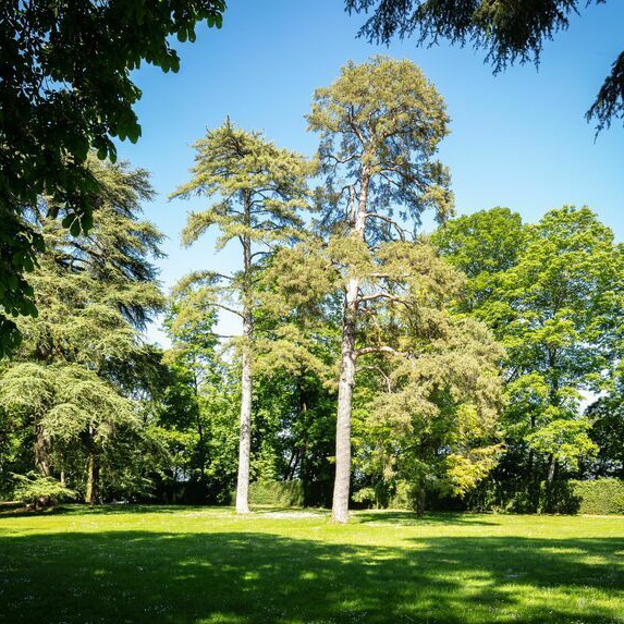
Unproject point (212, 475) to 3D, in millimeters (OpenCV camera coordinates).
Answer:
(-7030, 11595, 37305)

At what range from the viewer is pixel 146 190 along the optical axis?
28.6m

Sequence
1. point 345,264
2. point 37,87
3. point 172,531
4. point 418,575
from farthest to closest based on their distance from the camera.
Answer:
point 345,264, point 172,531, point 418,575, point 37,87

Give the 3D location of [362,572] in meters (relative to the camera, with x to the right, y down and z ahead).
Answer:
(0.86, 4.49, 9.07)

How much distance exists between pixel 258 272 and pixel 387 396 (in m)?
9.80

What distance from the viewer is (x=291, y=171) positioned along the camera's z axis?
25.1 m

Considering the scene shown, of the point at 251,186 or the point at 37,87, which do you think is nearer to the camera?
the point at 37,87

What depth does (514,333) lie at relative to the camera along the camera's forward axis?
3282cm

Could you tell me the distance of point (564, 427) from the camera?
2903 cm

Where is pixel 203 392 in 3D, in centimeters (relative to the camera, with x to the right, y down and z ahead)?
(-803, 595, 3883)

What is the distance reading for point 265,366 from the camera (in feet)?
71.5

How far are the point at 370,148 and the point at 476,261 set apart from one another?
17218 millimetres

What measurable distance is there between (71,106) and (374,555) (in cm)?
1014

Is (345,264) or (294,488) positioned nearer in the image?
(345,264)

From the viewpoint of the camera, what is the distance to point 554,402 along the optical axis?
104 feet

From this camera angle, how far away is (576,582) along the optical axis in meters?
8.18

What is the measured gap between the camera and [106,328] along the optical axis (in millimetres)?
24250

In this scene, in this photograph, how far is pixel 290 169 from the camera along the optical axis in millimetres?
25024

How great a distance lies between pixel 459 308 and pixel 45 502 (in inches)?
1044

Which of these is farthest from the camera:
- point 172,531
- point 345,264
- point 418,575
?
point 345,264

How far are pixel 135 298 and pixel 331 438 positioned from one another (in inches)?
639

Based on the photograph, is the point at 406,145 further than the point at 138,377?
No

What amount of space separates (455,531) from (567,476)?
22.2 metres
